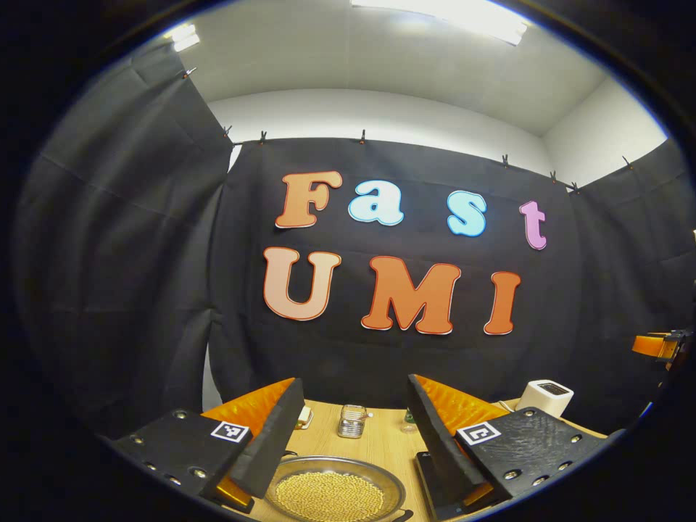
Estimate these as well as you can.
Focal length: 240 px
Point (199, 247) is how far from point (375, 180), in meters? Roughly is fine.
Close to 0.80m.

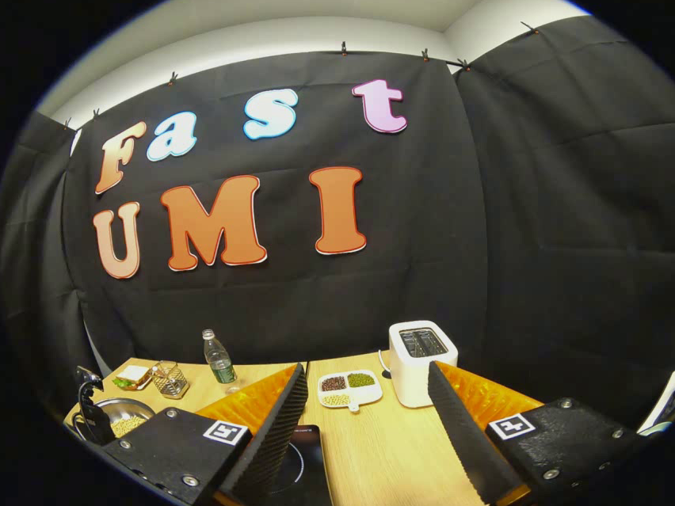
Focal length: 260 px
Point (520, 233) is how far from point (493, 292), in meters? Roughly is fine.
Close to 0.27m.

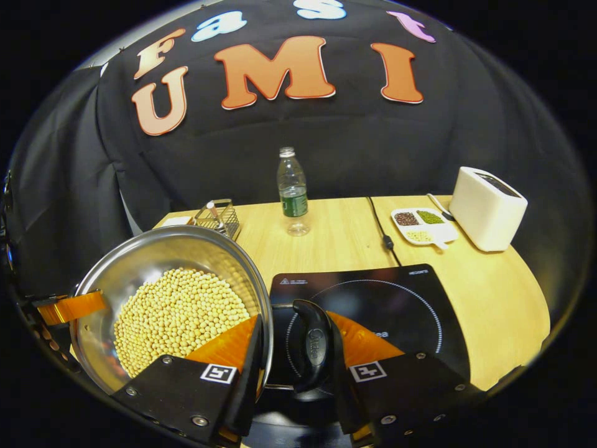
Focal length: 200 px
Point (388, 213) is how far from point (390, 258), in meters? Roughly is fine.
Close to 0.20m.

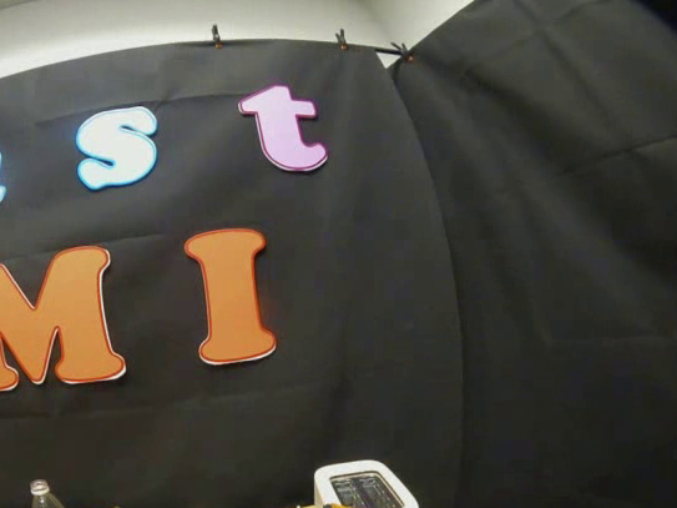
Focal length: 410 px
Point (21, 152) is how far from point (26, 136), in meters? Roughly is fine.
Close to 0.06m.

